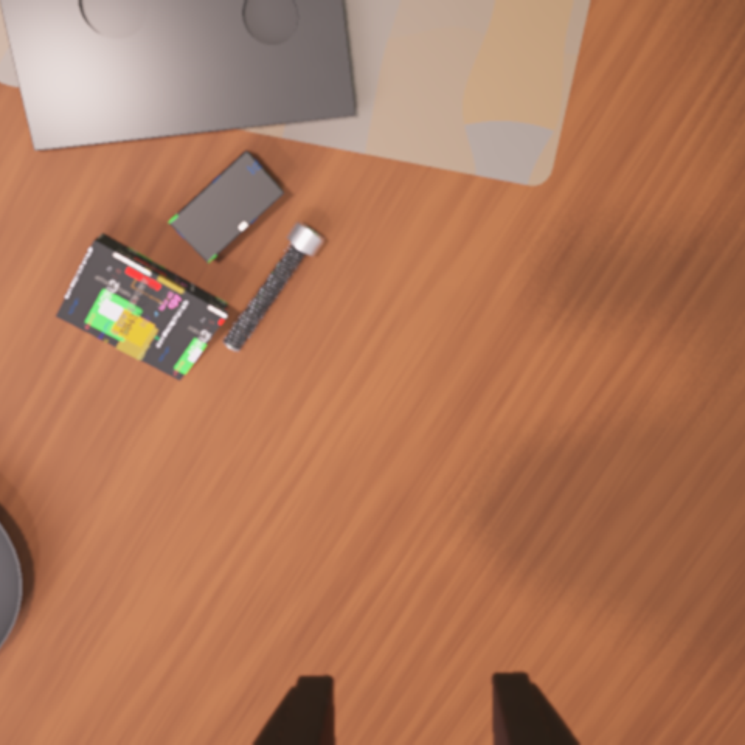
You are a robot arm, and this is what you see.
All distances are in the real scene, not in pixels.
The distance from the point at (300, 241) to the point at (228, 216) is 0.04 m.
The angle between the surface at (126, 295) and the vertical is 58°.
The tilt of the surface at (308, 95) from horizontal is 0°.
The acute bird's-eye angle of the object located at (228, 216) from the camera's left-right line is 41°.
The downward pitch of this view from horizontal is 71°.
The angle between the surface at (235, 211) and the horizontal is 0°.
